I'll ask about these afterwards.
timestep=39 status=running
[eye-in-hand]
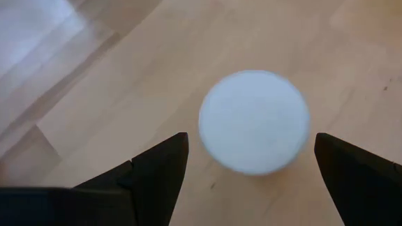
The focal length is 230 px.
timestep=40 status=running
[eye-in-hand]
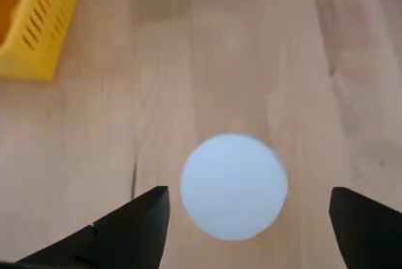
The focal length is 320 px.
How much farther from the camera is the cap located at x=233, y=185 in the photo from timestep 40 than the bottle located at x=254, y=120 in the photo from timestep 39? 3.6 cm.
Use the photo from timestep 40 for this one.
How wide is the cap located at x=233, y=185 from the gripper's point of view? Approximately 4.4 cm.
